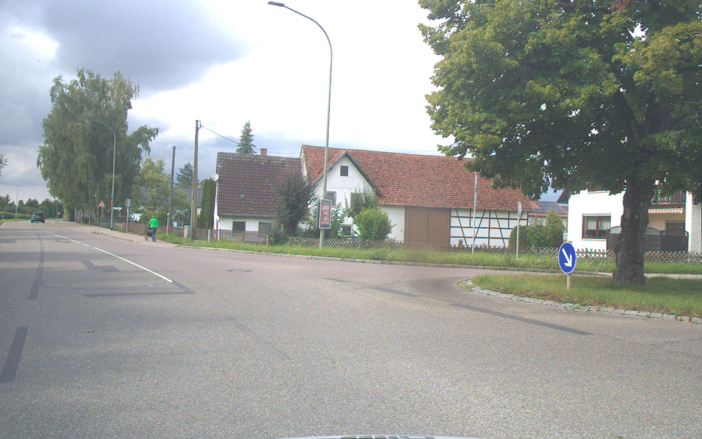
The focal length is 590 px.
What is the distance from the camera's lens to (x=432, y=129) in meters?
14.0

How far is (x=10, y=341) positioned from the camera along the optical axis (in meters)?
7.09

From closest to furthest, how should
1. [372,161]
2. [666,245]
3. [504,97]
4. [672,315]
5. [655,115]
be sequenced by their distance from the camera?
[672,315] → [504,97] → [655,115] → [666,245] → [372,161]

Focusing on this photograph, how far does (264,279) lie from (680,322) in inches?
379

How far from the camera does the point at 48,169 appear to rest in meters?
72.3

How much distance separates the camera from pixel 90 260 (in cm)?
2157

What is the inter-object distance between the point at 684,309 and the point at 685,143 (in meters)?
3.40

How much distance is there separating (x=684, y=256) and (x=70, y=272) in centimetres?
2488

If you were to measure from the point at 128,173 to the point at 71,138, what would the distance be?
7883 mm

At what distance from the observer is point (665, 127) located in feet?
42.5

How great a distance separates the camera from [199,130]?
139 feet

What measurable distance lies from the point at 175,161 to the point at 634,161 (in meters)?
36.4

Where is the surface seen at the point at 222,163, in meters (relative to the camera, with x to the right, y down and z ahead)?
(-11.40, -4.24, 50.32)

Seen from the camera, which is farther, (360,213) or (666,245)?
(360,213)

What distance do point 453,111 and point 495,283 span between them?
3.75 m

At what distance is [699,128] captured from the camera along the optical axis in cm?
1169

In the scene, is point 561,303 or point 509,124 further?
point 509,124

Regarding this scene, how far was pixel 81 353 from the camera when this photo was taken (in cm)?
653

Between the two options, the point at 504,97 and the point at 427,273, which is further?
the point at 427,273

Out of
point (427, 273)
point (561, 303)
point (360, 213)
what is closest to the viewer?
point (561, 303)

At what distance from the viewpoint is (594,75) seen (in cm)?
1144

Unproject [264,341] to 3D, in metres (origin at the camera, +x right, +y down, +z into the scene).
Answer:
(-1.15, 1.49, 7.38)

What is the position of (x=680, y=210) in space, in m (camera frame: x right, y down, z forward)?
(17.22, -0.27, 31.43)
